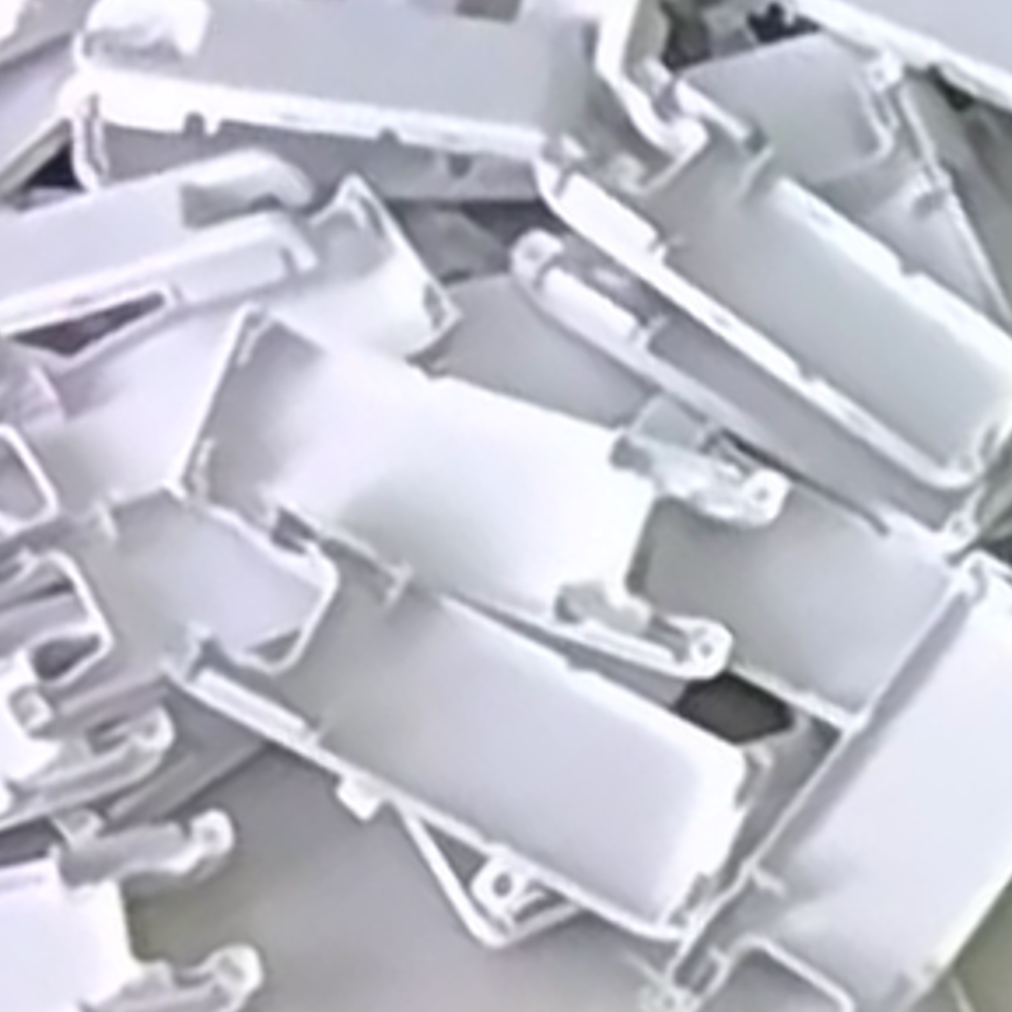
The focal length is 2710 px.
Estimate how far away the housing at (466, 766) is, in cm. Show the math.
Edge pixels: (204, 637), (706, 896)
Real size ≈ 10.1 cm
Apparent size = √((706 − 204)² + (896 − 637)²) = 565 px
Distance = focal length × real size ÷ apparent size = 2710 × 10.1 ÷ 565 = 48.4 cm
